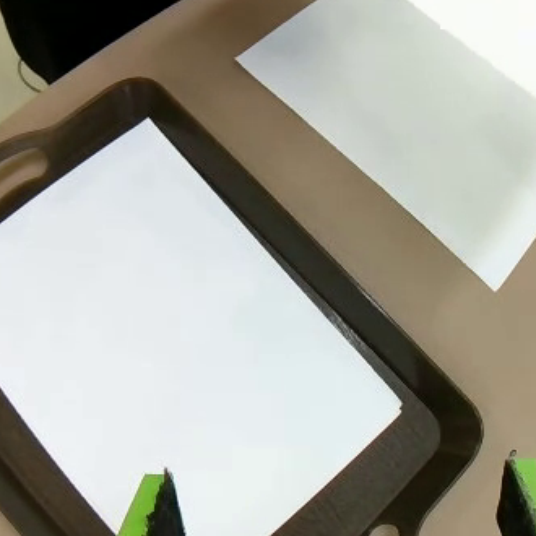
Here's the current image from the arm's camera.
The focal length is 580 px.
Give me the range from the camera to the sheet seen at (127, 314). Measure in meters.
0.402

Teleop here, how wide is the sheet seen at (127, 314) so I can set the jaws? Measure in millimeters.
213

